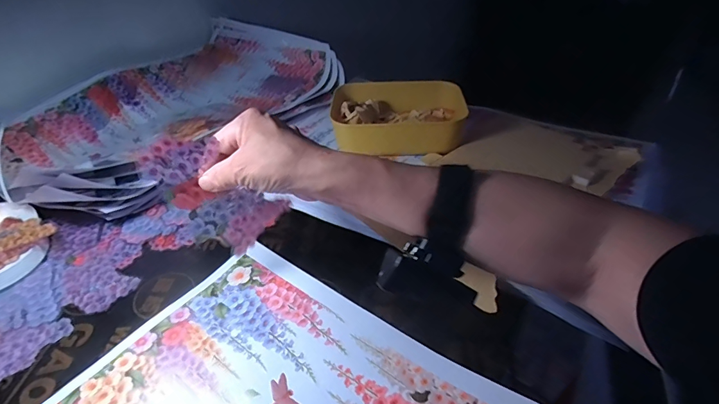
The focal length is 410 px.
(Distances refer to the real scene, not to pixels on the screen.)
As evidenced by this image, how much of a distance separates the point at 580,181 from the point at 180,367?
487mm

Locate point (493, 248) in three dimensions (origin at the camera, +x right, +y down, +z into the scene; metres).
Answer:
(0.096, 0.033, 0.291)

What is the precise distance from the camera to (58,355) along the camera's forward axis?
38.5cm

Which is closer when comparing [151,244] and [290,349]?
[290,349]

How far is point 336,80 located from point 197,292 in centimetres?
40.5

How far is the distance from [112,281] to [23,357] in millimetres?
100

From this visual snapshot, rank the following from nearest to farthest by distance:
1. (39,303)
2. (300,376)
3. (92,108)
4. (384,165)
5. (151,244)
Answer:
(384,165)
(300,376)
(39,303)
(151,244)
(92,108)

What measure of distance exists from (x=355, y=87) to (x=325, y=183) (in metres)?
0.368

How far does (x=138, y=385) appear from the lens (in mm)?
360

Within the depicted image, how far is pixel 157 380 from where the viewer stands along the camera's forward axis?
36.3 centimetres

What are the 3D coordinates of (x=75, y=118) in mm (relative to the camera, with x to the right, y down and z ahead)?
(-455, -134, 649)

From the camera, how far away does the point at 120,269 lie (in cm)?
47.1

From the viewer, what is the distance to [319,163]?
0.302 m

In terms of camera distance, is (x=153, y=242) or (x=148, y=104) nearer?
(x=153, y=242)

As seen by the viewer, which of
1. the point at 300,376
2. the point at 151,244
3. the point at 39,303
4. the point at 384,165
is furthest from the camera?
the point at 151,244

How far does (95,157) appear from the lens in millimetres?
590

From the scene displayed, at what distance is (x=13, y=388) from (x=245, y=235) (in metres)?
0.240

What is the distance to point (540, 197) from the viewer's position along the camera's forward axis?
10.91 inches

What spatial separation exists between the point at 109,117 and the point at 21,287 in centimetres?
32.6

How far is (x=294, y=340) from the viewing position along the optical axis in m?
0.391

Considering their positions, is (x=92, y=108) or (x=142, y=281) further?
(x=92, y=108)

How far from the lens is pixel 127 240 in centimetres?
50.4

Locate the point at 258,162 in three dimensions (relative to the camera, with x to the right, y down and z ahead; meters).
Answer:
(-0.077, -0.030, 0.309)
